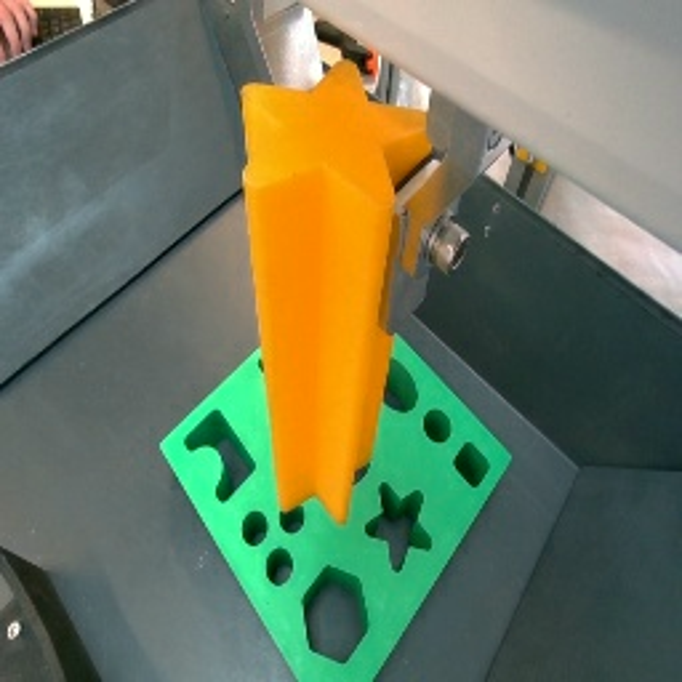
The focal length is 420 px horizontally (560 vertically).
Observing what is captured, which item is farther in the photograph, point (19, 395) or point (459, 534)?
point (19, 395)

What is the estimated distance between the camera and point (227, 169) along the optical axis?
57.7 cm

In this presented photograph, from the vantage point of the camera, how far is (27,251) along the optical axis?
1.491ft

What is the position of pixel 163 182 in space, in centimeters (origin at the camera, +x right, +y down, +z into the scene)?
(-21.8, -15.3, 53.1)

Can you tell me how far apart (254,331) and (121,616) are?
0.815 ft

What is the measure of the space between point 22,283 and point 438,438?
0.47 metres

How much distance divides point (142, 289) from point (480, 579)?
0.45 metres

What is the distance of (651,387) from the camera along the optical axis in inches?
14.10

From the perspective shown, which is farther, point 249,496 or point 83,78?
point 83,78

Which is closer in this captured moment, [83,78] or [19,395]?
[19,395]

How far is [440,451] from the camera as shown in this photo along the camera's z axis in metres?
0.38

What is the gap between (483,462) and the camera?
1.262ft

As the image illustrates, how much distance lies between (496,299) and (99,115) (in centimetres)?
48.1

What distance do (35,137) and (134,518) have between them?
1.093ft

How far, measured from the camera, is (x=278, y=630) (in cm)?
31.5

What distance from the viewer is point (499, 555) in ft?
1.29

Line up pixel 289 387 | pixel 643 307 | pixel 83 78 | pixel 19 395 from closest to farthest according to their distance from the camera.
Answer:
pixel 289 387
pixel 643 307
pixel 19 395
pixel 83 78

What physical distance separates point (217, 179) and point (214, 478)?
0.33 meters

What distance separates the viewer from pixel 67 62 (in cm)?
47.0

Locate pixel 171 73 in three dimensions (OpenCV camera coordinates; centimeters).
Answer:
(-20.9, -26.0, 53.4)

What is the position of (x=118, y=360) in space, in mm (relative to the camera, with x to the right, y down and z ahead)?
(-244, 17, 469)

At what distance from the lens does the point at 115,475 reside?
0.41 metres

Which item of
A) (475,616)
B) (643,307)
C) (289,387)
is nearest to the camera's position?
(289,387)
